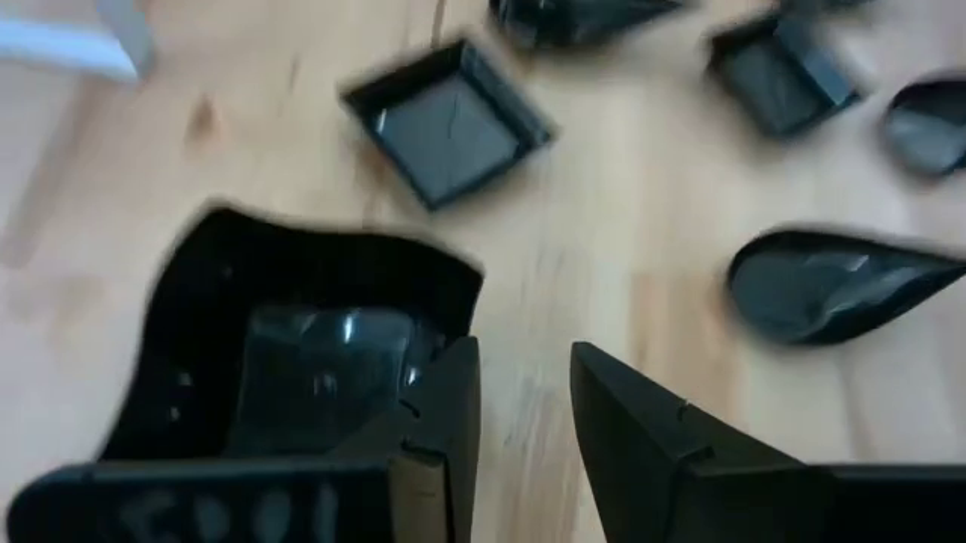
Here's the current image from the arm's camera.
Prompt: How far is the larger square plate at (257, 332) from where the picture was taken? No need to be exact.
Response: 14 centimetres

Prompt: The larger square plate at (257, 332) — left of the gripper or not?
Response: yes

